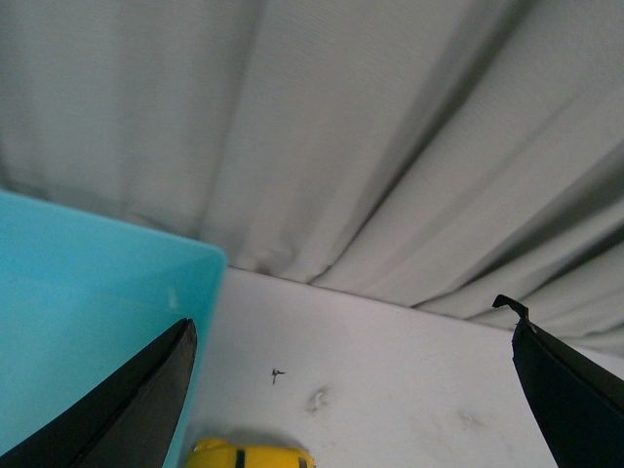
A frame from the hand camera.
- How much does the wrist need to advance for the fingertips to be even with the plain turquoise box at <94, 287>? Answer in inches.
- In the pointing direction, the distance still to close between the jaws and the plain turquoise box at <94, 287> is 8.1 inches.
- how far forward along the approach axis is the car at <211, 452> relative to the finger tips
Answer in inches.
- For the fingertips to be even with the car at <211, 452>, the arm must advance 3.6 inches.
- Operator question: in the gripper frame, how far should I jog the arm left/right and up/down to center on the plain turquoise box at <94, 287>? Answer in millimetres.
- The sideways and vertical offset from the gripper's axis to the plain turquoise box at <94, 287> is 207 millimetres left and 144 millimetres down.
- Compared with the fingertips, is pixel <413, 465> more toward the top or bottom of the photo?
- Pixel <413, 465> is closer to the bottom edge than the fingertips.
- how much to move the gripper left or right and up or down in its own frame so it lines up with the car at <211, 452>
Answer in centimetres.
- Aligning the claw with the car at <211, 452> in the gripper's frame takes 8.3 centimetres left and 21.1 centimetres down.
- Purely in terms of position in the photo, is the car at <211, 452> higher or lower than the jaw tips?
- The car at <211, 452> is lower in the photo.
